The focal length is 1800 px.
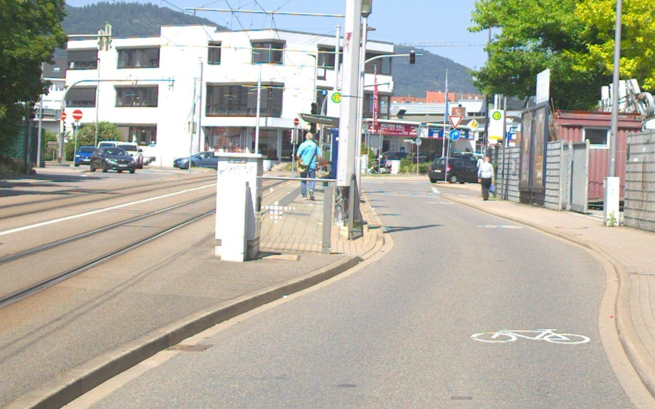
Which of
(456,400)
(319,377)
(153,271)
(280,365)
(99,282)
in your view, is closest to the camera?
(456,400)

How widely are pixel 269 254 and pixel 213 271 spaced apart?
2.90 metres

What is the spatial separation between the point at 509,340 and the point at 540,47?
2280 inches

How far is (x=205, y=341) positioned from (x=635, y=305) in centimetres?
512

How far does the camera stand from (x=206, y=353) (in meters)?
13.6

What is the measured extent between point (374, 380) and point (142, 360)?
167 cm

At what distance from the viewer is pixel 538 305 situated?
18220 mm

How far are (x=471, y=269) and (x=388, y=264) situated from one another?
3.80ft

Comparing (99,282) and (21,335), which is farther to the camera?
(99,282)

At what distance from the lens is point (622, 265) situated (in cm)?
2501

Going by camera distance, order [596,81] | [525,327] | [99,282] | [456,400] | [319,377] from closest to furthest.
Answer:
1. [456,400]
2. [319,377]
3. [525,327]
4. [99,282]
5. [596,81]

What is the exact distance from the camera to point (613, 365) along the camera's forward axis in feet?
42.9

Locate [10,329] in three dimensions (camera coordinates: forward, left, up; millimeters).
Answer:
(13417, 2351, -925)

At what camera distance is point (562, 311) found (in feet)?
57.7

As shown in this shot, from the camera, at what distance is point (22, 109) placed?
70191 millimetres

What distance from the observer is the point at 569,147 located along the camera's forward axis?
54085 millimetres

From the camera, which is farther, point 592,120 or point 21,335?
point 592,120

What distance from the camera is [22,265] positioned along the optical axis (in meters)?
20.3

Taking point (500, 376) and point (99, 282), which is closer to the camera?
point (500, 376)

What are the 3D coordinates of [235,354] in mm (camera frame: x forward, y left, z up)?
(13569, 694, -1126)

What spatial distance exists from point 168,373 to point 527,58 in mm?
59580

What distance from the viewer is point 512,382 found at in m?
12.0

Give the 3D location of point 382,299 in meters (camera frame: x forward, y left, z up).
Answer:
(19.00, -0.58, -1.00)
